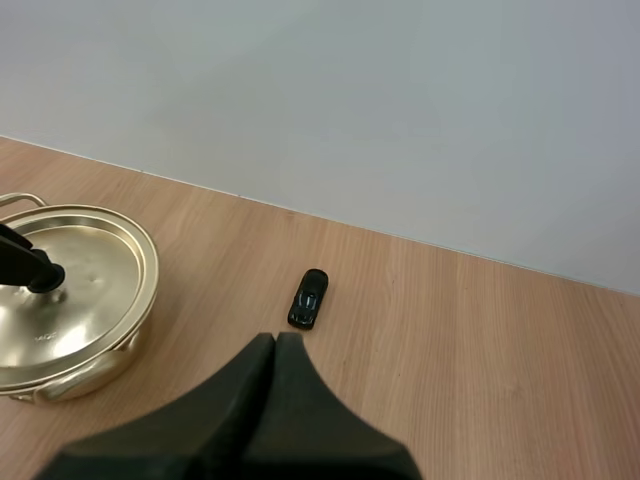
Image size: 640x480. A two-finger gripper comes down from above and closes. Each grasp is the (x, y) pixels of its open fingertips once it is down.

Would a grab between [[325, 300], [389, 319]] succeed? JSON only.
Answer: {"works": false, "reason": "finger_hits_object"}

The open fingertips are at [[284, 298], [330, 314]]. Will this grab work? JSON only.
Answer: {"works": true}

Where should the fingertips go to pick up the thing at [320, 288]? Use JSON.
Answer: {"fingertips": [[286, 294], [331, 309]]}

